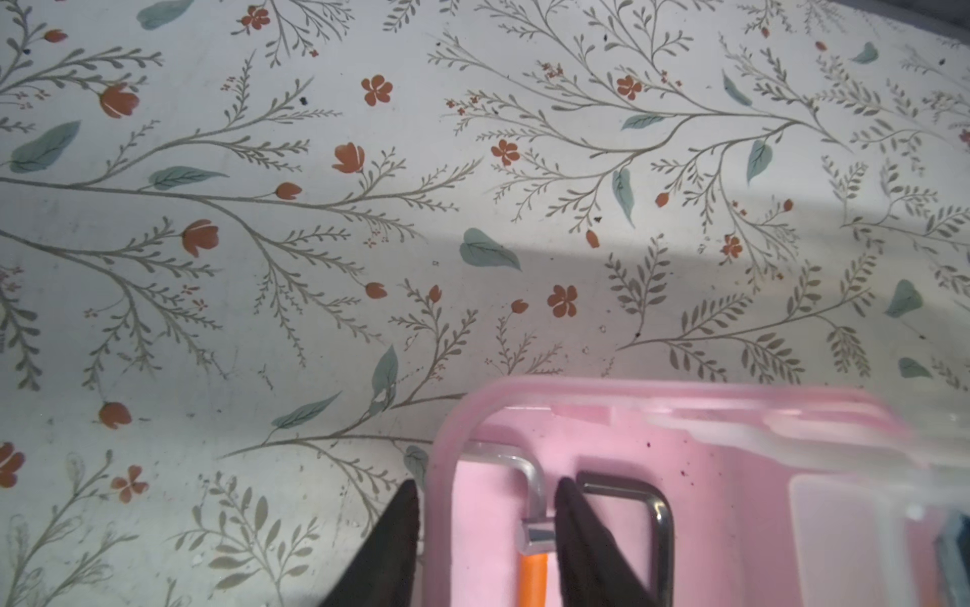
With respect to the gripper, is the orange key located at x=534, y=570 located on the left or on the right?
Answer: right
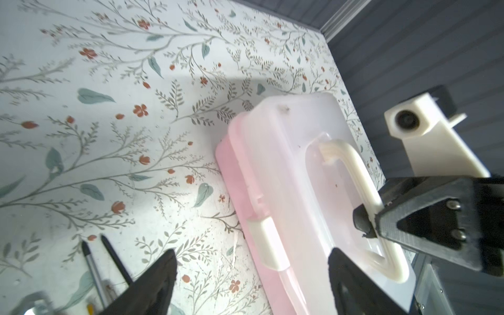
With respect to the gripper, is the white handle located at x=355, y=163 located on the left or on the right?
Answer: right
